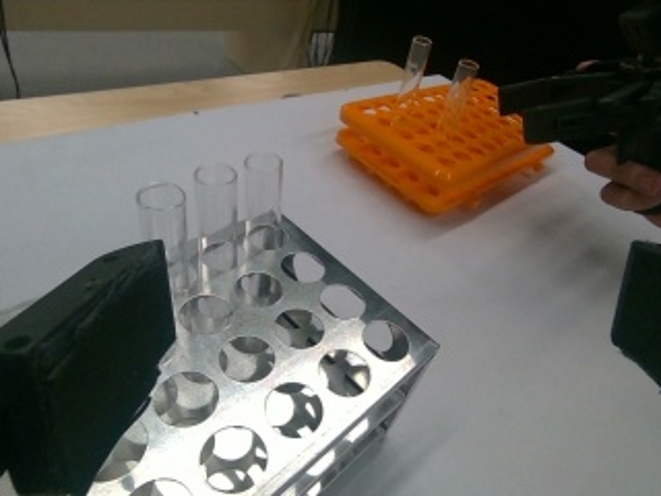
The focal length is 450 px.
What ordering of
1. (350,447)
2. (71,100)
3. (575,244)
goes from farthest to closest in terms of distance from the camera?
(71,100) → (575,244) → (350,447)

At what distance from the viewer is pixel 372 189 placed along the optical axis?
1.269ft

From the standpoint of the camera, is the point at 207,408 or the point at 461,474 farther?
the point at 461,474

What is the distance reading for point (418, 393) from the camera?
0.796 feet

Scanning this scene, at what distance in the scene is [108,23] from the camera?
4.536ft

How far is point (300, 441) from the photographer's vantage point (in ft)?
0.444

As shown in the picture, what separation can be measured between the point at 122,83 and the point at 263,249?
6.421 ft

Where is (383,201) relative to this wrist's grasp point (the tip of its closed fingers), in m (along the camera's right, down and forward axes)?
(0.031, -0.041, 0.265)

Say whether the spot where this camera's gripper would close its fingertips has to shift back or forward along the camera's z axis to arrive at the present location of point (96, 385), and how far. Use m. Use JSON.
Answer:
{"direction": "back", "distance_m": 0.044}

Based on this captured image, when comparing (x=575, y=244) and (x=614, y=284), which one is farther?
(x=575, y=244)

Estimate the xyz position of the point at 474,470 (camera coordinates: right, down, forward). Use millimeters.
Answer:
(70, 109, 216)

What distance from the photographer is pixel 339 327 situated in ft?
0.557

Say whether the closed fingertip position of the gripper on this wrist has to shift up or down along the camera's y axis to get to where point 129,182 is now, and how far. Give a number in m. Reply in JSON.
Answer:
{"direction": "up", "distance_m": 0.048}

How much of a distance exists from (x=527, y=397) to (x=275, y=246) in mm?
173

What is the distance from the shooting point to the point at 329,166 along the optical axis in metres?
0.401

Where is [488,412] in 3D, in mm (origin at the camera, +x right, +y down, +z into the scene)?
(87, 90, 243)

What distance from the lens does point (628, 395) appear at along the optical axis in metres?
0.272

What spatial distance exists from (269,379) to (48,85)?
1983mm

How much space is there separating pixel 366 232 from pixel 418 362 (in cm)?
18.2

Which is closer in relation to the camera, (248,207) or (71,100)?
(248,207)

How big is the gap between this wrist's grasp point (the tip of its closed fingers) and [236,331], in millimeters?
71

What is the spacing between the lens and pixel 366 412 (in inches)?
5.92

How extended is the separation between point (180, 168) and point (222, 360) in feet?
0.773

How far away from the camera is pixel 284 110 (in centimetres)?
46.1

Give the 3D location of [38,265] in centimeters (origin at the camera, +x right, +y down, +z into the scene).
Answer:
(-16.2, 1.0, 25.3)

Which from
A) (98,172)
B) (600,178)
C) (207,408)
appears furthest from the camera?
(600,178)

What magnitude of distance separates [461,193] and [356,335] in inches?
9.29
